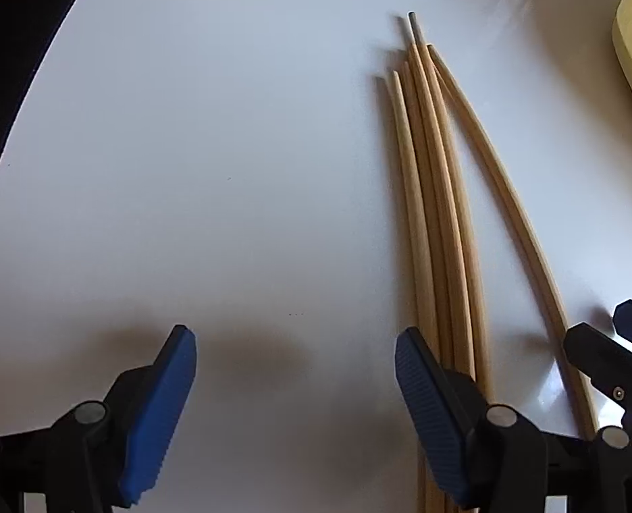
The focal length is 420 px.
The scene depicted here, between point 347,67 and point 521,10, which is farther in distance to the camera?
point 521,10

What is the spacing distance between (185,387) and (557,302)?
154 millimetres

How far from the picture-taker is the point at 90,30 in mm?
170

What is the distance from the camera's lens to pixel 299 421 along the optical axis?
0.434 ft

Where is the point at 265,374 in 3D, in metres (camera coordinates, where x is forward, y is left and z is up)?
(0.136, 0.017, -0.040)

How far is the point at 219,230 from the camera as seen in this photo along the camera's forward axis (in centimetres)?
14.9

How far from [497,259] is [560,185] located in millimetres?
65

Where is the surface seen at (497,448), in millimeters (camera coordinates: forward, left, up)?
(71, -37, -39)

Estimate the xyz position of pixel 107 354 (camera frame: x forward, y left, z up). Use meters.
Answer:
(0.128, 0.072, -0.035)

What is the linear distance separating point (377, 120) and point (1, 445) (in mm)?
180

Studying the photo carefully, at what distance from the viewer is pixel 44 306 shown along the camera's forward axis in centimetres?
12.8

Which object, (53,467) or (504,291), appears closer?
(53,467)

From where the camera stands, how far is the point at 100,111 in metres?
0.156

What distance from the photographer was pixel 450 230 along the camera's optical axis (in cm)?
15.7

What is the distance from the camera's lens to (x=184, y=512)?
0.378ft

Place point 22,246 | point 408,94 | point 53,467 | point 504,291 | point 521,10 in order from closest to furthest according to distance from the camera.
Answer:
point 53,467 < point 22,246 < point 504,291 < point 408,94 < point 521,10

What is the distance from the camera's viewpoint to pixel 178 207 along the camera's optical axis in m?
0.149

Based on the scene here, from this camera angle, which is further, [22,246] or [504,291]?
[504,291]

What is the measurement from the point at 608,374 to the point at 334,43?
7.67 inches

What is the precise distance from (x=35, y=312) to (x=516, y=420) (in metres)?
0.155

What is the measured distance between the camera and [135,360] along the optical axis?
0.424 feet

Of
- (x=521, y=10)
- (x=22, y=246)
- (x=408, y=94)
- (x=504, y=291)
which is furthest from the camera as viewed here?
(x=521, y=10)

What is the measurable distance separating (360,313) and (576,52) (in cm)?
25.9
